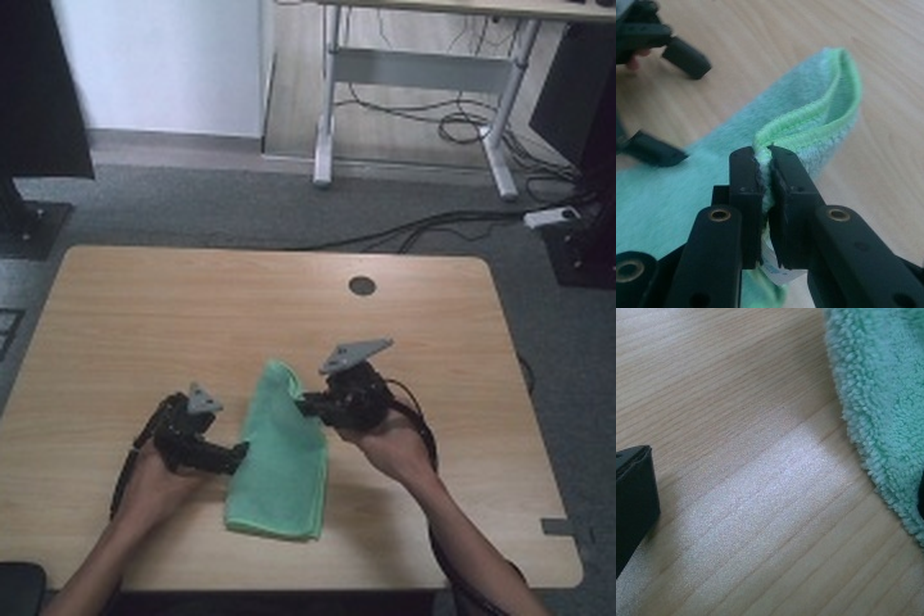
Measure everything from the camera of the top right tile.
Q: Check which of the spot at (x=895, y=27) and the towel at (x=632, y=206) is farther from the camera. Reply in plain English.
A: Between the spot at (x=895, y=27) and the towel at (x=632, y=206), the greater distance from the camera belongs to the spot at (x=895, y=27).
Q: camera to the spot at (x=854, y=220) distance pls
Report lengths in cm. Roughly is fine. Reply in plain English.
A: From the viewpoint of this photo, the spot at (x=854, y=220) is 7 centimeters away.
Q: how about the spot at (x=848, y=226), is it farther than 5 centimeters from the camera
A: Yes
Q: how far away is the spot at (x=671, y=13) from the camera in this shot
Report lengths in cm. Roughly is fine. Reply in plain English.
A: The camera is separated from the spot at (x=671, y=13) by 31 centimeters.
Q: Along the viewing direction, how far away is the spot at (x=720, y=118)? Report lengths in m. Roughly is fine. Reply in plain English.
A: Measured from the camera, the spot at (x=720, y=118) is 0.23 meters away.
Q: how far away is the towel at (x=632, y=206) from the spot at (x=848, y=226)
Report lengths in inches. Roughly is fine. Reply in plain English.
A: The direct distance between the spot at (x=848, y=226) and the towel at (x=632, y=206) works out to 7 inches.
